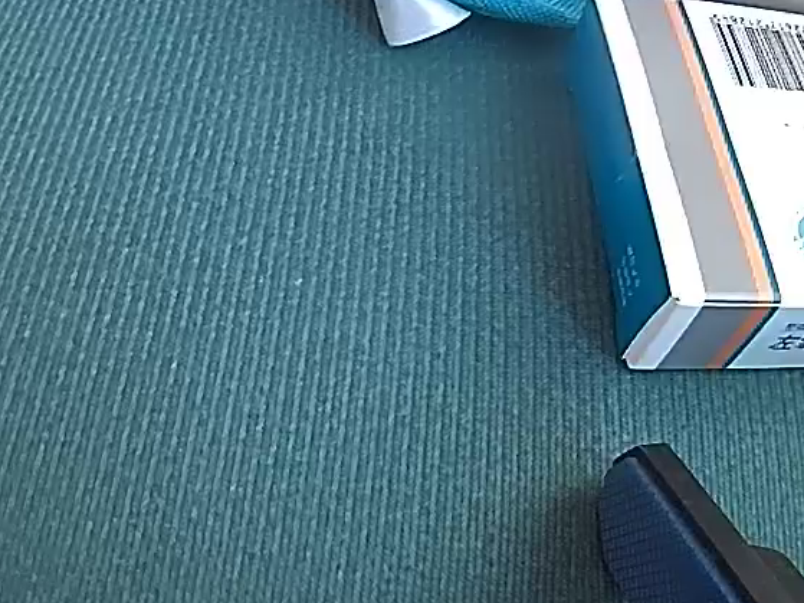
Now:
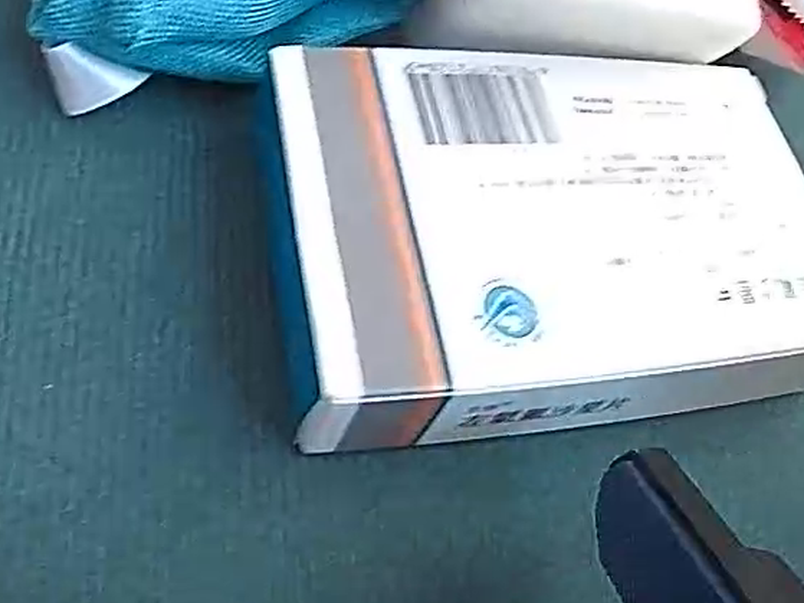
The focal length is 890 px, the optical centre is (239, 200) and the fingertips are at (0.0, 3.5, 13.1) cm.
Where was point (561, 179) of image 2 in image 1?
out of view
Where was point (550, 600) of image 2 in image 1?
out of view
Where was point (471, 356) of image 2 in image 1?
[793, 272]
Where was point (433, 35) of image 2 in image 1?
out of view
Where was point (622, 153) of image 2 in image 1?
out of view
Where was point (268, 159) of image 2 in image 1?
[592, 92]
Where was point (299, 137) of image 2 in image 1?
[628, 70]
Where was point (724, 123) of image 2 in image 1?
out of view
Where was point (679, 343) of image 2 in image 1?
out of view
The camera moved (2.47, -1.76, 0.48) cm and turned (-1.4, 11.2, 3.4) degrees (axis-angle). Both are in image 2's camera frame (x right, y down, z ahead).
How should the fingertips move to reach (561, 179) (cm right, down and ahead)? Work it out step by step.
In image 1: out of view, so can't triangulate
Depth ≈ 13.6 cm
Right of the camera ≈ 5.2 cm
Down from the camera ≈ -0.3 cm
From the fingertips = (right, down, depth) − fingertips = (5.2, -0.3, 13.6) − (0.0, 3.5, 13.1) = (5.2, -3.8, 0.5) cm
Between the fingers? no
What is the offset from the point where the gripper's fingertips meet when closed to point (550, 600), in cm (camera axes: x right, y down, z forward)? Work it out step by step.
In image 1: out of view, so can't triangulate
Depth ≈ 11.5 cm
Right of the camera ≈ 4.5 cm
Down from the camera ≈ 5.8 cm
From the fingertips = (right, down, depth) − fingertips = (4.5, 5.8, 11.5) − (0.0, 3.5, 13.1) = (4.5, 2.3, -1.6) cm
Between the fingers? no
